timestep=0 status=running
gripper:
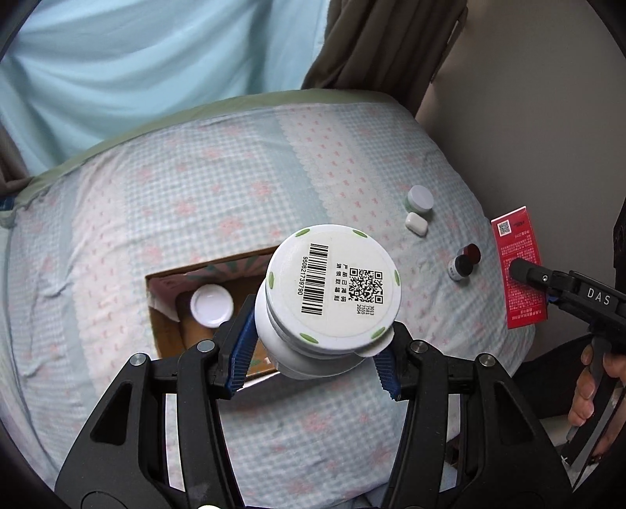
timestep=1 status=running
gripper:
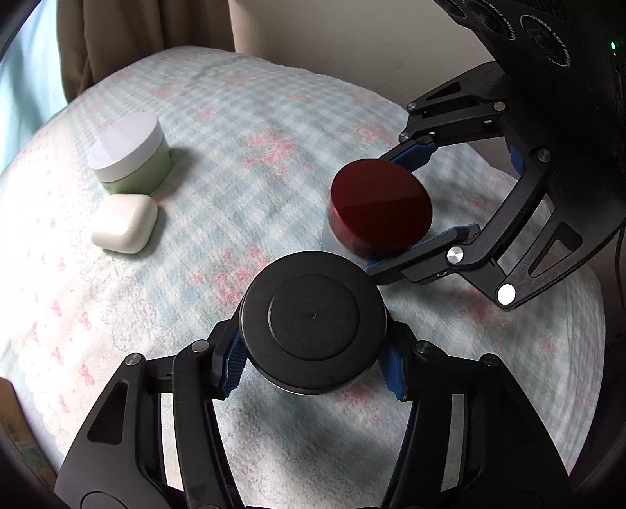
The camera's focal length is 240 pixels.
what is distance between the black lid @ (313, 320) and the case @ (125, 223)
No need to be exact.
11 centimetres
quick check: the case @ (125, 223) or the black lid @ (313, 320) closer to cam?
The black lid
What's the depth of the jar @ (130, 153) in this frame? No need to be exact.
11 centimetres
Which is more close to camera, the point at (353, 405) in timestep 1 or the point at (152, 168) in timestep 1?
The point at (353, 405) in timestep 1
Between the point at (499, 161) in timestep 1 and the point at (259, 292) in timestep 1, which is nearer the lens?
The point at (259, 292) in timestep 1
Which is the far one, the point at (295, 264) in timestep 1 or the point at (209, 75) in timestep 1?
The point at (209, 75) in timestep 1
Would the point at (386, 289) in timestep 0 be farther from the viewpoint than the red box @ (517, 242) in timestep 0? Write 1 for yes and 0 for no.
0
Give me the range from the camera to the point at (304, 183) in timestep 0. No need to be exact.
52 centimetres
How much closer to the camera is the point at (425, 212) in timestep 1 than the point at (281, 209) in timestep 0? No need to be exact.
39 centimetres
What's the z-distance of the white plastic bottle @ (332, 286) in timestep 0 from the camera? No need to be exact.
8 centimetres
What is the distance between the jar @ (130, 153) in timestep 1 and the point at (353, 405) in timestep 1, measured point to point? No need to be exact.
18 centimetres
